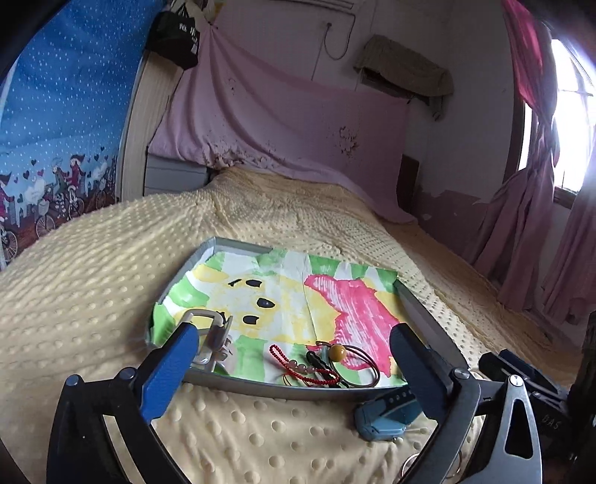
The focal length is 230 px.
**Question:** I want the one farther from the camera, the spot at [246, 392] or the grey tray at [421, 317].
**Answer:** The grey tray at [421, 317].

**Question:** Of the two, the headboard at [279, 123] and the yellow bead at [337, 352], which one is farther back?
**Answer:** The headboard.

**Question:** depth from camera for the spot at [122, 354]
**Answer:** Roughly 146 mm.

**Question:** How far from the spot at [122, 354] is the headboard at [279, 123]?
**Answer:** Roughly 1589 mm.

**Question:** Quick one: the spot at [176, 113] or the spot at [434, 112], which is farther out from the camera?
**Answer:** The spot at [434, 112].

**Question:** depth of the spot at [168, 146]
**Answer:** Roughly 1064 mm.

